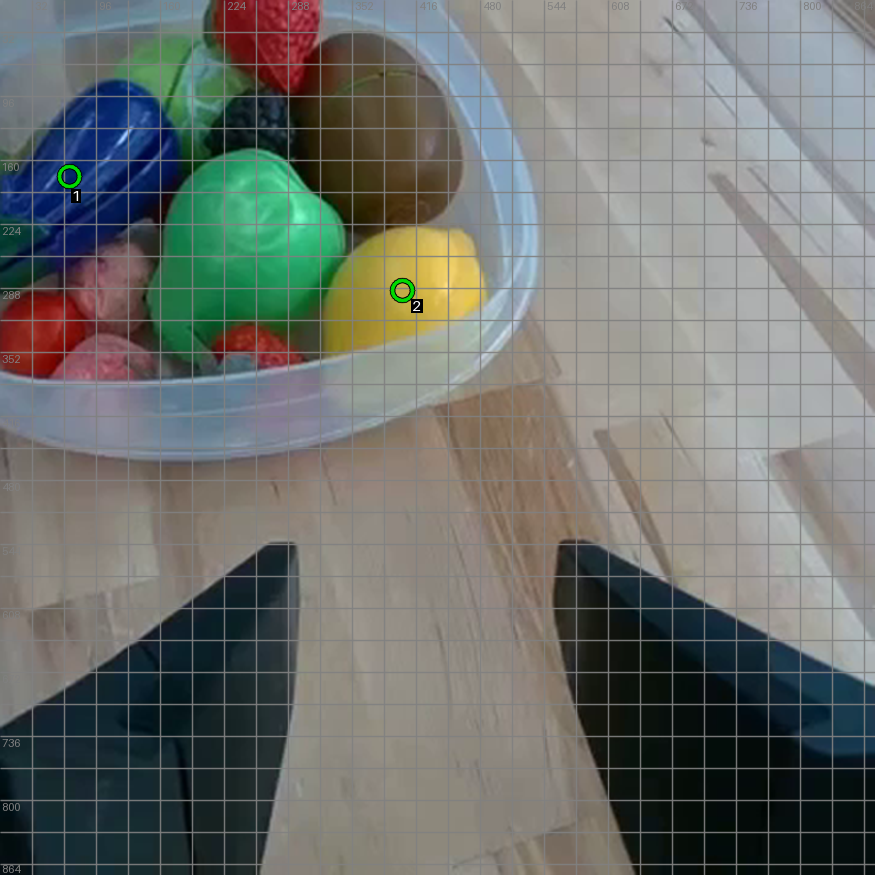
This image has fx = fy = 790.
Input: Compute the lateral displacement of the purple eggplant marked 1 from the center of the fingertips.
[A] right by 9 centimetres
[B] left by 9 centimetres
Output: B
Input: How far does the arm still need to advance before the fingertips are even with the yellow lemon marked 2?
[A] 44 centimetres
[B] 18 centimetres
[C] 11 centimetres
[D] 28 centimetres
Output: C
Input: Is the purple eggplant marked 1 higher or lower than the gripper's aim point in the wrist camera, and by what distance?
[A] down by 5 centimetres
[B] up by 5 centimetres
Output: B
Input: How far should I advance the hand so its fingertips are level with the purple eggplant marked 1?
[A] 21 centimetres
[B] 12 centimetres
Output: B
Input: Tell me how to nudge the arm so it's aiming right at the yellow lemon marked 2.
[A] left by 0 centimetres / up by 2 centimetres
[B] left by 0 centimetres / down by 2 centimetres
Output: A
